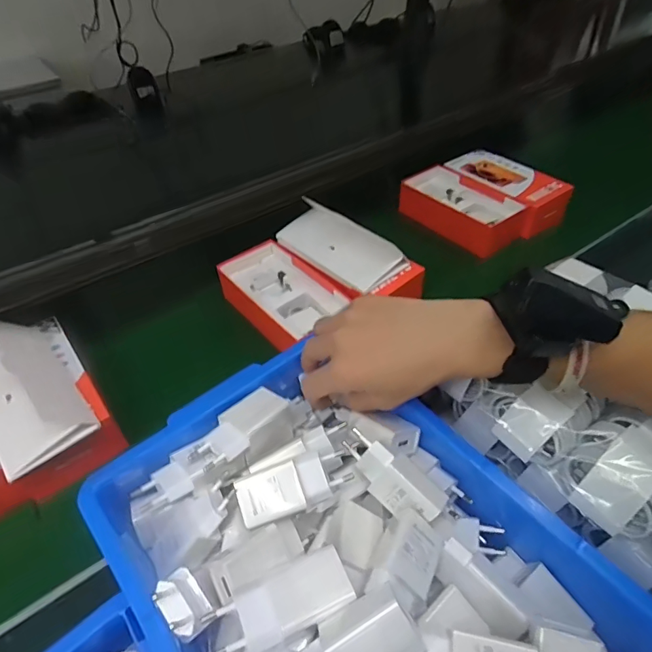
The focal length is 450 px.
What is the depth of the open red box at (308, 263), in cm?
56.5
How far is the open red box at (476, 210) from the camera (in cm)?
70.5
